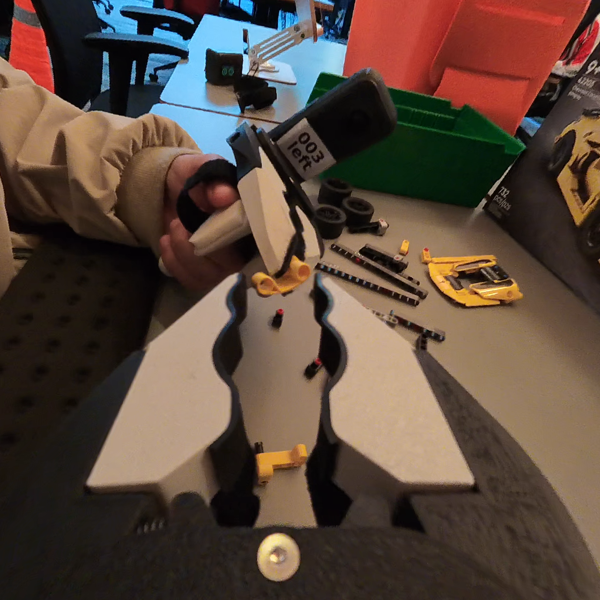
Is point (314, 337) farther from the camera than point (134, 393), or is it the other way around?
point (314, 337)
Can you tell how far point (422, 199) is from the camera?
~57.6 centimeters
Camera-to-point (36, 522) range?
~5.4 centimeters
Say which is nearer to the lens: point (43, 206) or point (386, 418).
point (386, 418)
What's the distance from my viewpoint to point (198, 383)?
~8.2 centimeters
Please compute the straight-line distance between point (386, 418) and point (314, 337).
~23.1 centimeters
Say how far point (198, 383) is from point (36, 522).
~3.8 centimeters
